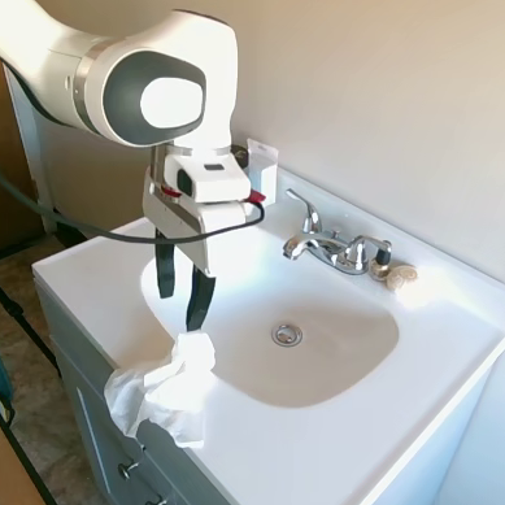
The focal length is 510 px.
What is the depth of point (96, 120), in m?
0.46
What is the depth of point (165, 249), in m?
0.65
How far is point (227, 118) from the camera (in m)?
0.55
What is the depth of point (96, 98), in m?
0.44
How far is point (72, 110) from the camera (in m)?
0.48
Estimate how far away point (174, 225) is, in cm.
59.3
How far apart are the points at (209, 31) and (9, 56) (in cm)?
18.4
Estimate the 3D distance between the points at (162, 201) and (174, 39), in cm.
20.5
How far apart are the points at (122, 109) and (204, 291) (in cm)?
23.4
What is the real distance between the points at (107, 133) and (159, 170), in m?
0.10
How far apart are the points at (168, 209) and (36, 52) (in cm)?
21.5
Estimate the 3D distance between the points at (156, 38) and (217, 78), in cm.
7.3
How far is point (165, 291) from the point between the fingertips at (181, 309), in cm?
4.1
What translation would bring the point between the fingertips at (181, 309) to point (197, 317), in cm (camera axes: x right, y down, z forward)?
2.8, 0.2, -4.5
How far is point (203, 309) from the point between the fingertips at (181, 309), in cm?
5.9
